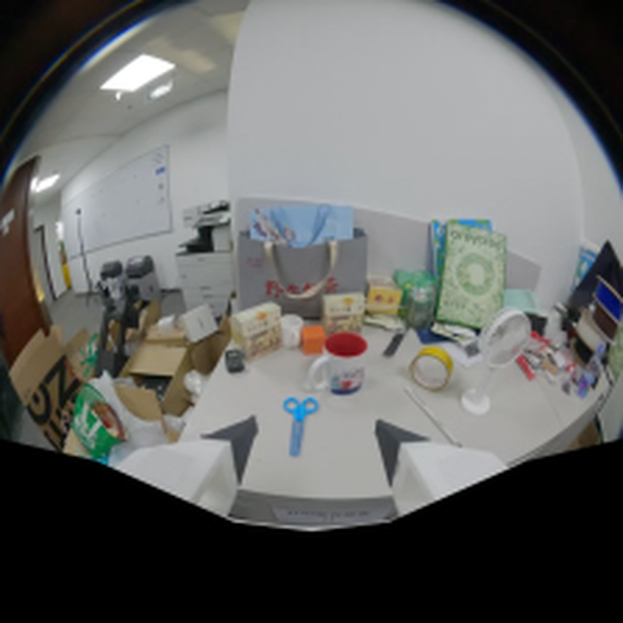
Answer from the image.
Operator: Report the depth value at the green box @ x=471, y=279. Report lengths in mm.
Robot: 575 millimetres
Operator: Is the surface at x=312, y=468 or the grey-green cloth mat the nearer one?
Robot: I can't see the grey-green cloth mat here.
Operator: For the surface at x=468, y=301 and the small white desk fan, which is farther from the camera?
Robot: the surface at x=468, y=301
